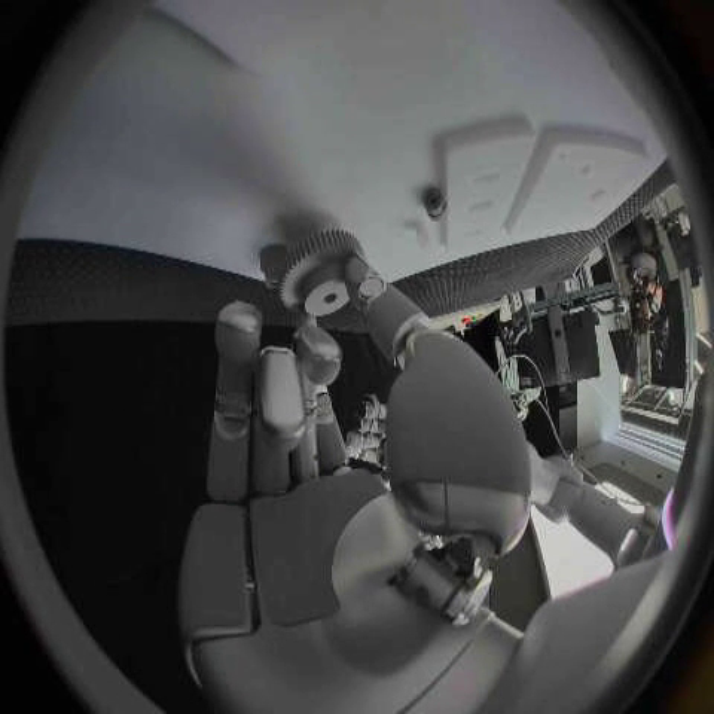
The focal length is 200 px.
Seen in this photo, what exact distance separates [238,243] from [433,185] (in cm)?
12.4

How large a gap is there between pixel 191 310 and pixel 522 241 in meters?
0.382

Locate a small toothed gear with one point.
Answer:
[320, 271]

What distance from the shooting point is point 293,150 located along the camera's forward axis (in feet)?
0.218

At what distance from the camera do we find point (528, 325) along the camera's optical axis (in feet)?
2.583

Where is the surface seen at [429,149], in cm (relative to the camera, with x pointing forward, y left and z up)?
(7.5, -3.9, 8.1)

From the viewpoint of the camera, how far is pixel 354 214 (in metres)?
0.117

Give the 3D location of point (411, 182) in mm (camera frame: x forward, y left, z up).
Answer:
(96, -35, 80)

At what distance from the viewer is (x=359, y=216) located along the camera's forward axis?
0.120 metres

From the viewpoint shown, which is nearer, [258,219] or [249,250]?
[258,219]

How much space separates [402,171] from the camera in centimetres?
8.8

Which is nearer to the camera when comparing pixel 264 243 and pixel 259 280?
pixel 264 243

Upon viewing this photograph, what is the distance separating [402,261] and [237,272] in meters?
0.158

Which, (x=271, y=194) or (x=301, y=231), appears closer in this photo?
(x=271, y=194)

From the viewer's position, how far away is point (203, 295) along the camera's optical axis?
0.503 feet

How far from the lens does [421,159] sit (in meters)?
0.081

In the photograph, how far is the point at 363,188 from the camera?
97 millimetres
